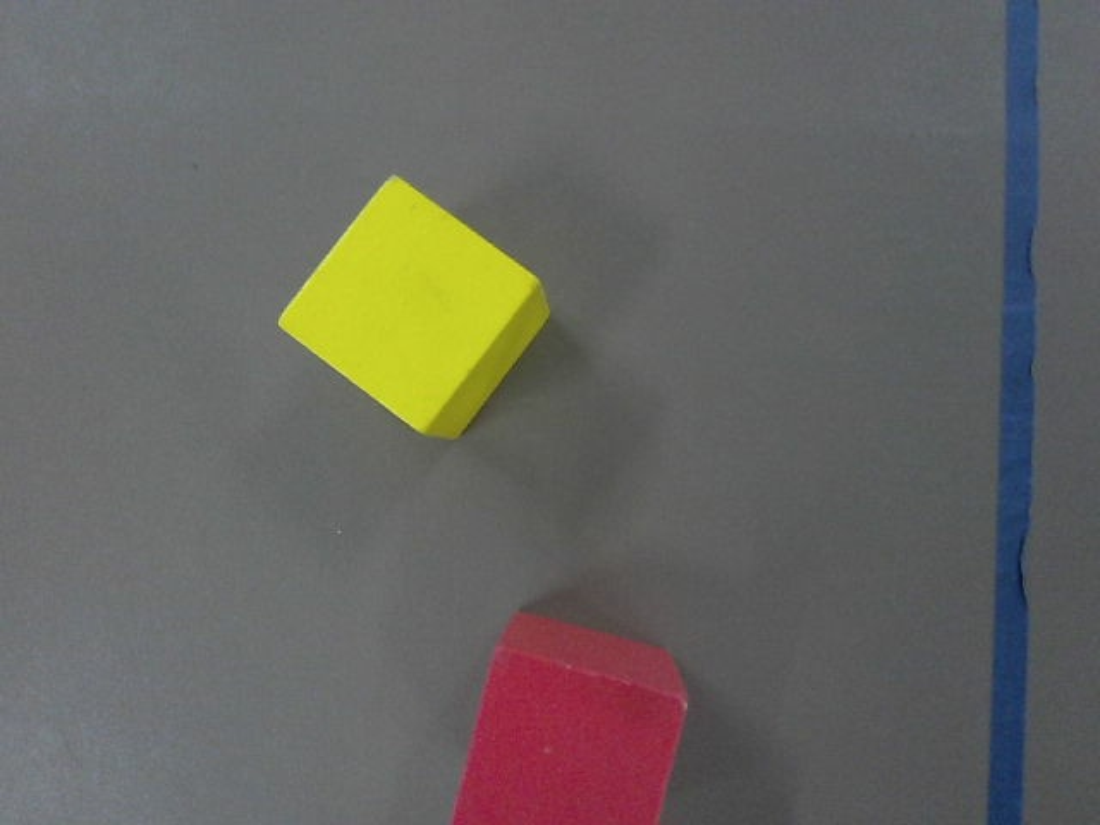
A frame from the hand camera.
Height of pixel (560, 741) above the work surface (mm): 51
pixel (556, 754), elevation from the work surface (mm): 51
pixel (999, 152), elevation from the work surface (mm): 0
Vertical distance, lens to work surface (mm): 255
